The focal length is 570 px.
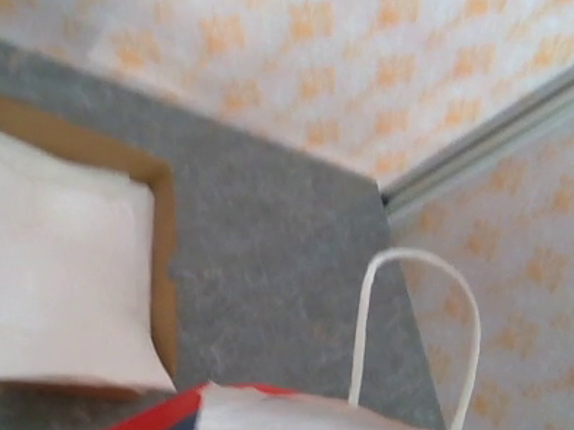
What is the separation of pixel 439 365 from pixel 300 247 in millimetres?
297

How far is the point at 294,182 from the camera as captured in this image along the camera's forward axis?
0.764 m

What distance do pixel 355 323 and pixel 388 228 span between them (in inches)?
8.18

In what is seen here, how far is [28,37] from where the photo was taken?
564 mm

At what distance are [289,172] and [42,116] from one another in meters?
0.369

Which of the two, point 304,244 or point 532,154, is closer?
point 304,244

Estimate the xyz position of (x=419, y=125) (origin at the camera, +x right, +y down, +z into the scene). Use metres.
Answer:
(0.178, -0.121, 0.829)

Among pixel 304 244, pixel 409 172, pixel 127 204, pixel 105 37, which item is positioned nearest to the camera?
pixel 127 204

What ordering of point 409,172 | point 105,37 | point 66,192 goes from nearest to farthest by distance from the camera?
1. point 66,192
2. point 105,37
3. point 409,172

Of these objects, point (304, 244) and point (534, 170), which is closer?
point (304, 244)

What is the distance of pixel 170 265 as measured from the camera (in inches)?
21.69

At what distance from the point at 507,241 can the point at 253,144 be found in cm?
36.9

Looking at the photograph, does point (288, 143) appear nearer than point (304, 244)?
No

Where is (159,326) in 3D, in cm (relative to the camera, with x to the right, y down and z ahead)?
(-10.6, 9.2, 46.0)

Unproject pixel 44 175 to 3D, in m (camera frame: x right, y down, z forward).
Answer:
(-0.209, -0.035, 0.475)

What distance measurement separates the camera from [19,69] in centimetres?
54.1

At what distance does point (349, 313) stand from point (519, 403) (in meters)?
0.248

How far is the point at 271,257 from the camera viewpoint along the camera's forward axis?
0.659 meters

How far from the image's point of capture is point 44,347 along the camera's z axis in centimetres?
36.0

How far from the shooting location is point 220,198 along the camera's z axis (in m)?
0.648

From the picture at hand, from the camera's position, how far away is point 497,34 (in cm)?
70.7

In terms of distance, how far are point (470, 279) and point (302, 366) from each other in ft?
1.102

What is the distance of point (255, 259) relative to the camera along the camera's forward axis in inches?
25.18
